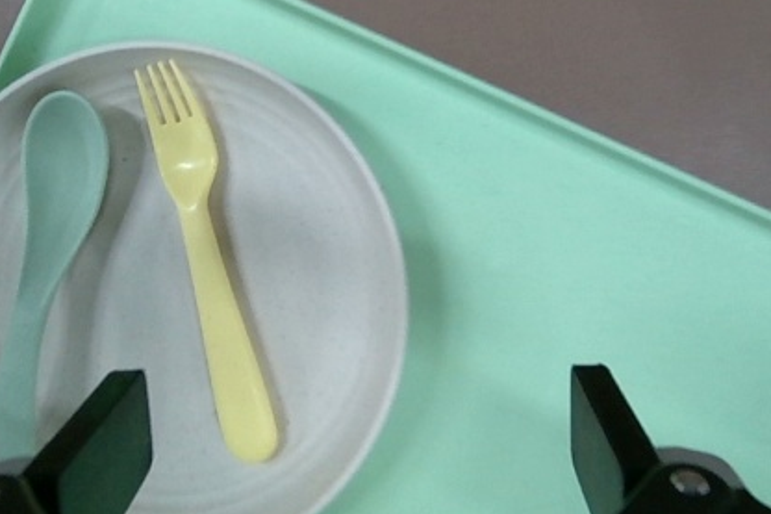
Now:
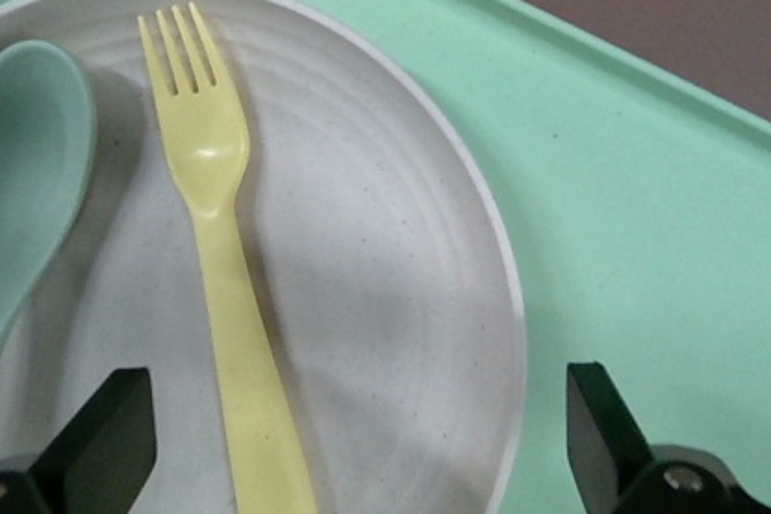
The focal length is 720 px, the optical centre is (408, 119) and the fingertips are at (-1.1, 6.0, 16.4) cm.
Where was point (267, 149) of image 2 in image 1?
[231, 160]
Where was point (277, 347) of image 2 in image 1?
[242, 302]
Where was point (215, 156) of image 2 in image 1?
[193, 168]
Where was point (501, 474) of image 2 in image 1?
[391, 381]
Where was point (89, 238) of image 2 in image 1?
[109, 226]
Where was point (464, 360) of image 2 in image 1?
[372, 308]
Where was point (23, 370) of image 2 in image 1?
[65, 322]
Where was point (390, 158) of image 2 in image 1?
[317, 165]
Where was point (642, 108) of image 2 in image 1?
[502, 122]
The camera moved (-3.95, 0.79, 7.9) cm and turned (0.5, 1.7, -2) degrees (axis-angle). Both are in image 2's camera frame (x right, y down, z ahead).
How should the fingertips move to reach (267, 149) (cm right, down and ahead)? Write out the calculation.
In image 1: (231, 160)
Lens distortion: small
Corrected for the turn = (231, 160) rotated by (-0.5, -1.7, 2) degrees = (207, 160)
Disparity in x = 207 - 267 = -60 px
Pixels from centre = 207 - 408 = -201 px
Depth = (focal length * move right - pixels from centre * move ahead) / disparity = (720 * (-3.95) - (-201) * 7.9) / (-60) = (-2844 - (-1587.9)) / (-60) = -1256.1 / (-60) = 20.9 cm
Right of the camera = (x - centre x) * depth / focal length = (267 - 408) * 20.9 / 720 = -4.1 cm
Down from the camera = (y - centre y) * depth / focal length = (149 - 119) * 20.9 / 720 = 0.9 cm
Offset = (right, down, depth) - fingertips = (-4.1, 0.9, 20.9) - (-1.1, 6.0, 16.4) = (-3.0, -5.1, 4.5) cm
Between the fingers? no
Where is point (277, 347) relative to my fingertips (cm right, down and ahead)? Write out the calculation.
In image 1: (242, 302)
Lens distortion: small
Corrected for the turn = (242, 302) rotated by (-0.5, -1.7, 2) degrees = (212, 304)
Disparity in x = 212 - 277 = -65 px
Pixels from centre = 212 - 408 = -196 px
Depth = (focal length * move right - pixels from centre * move ahead) / disparity = (720 * (-3.95) - (-196) * 7.9) / (-65) = (-2844 - (-1548.4)) / (-65) = -1295.6 / (-65) = 19.9 cm
Right of the camera = (x - centre x) * depth / focal length = (277 - 408) * 19.9 / 720 = -3.6 cm
Down from the camera = (y - centre y) * depth / focal length = (347 - 119) * 19.9 / 720 = 6.3 cm
Offset = (right, down, depth) - fingertips = (-3.6, 6.3, 19.9) - (-1.1, 6.0, 16.4) = (-2.5, 0.3, 3.5) cm
Between the fingers? no
